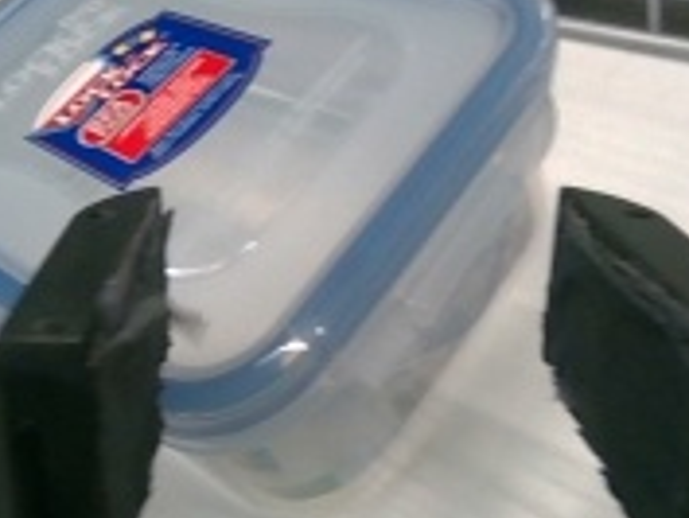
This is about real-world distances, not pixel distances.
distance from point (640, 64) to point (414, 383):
9 centimetres.
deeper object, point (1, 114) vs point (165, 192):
Point (1, 114).
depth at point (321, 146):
13 centimetres.
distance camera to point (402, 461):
14 centimetres.
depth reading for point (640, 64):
19 centimetres.
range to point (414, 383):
14 centimetres.
